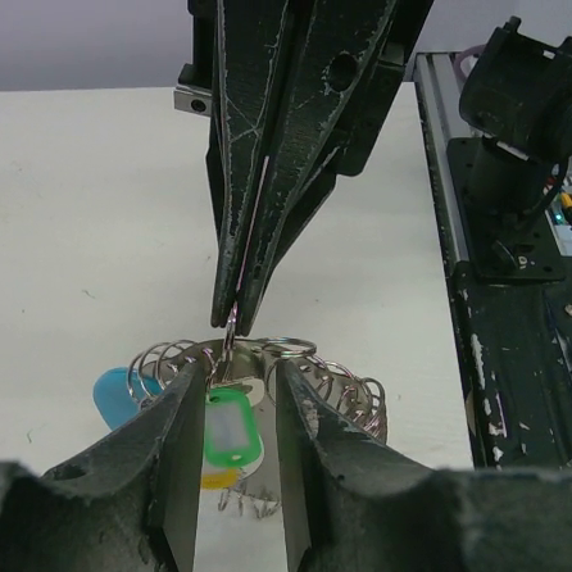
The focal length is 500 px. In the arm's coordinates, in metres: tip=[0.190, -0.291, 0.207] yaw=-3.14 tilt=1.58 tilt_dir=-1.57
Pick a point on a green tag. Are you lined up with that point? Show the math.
Green tag: pixel (231, 432)
Going straight down, the gripper lands at: (247, 404)
Gap right in the picture ≈ -0.007 m
Gap up in the picture ≈ -0.003 m
Picture right, in the arm's axes = (cos(yaw), sin(yaw)) = (cos(-3.14), sin(-3.14)) = (-1.000, -0.002)
Picture up, in the arm's axes = (-sin(yaw), cos(yaw)) = (0.002, -1.000)
Move = gap right × picture right + gap up × picture up = -0.007 × (-1.000, -0.002) + (-0.003) × (0.002, -1.000) = (0.007, 0.003) m
New position = tip + move = (0.190, -0.291) + (0.007, 0.003) = (0.197, -0.288) m
Distance to move = √(0.007² + 0.003²) = 0.008 m
Lined up (within 0.02 m)? 0.008 < 0.02, so yes
